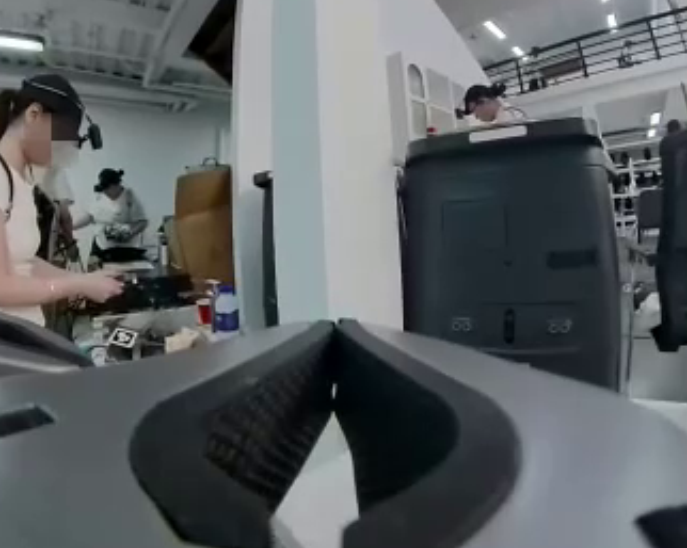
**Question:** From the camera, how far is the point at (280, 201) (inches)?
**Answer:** 29.7 in

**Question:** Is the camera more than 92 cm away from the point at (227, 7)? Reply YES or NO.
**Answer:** YES

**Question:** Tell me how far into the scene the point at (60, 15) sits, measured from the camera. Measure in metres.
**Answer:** 1.476 m

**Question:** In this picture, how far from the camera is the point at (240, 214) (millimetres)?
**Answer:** 1592 mm

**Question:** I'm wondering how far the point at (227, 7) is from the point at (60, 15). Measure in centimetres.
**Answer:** 141.3 cm

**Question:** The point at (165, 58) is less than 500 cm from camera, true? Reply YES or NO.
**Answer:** YES

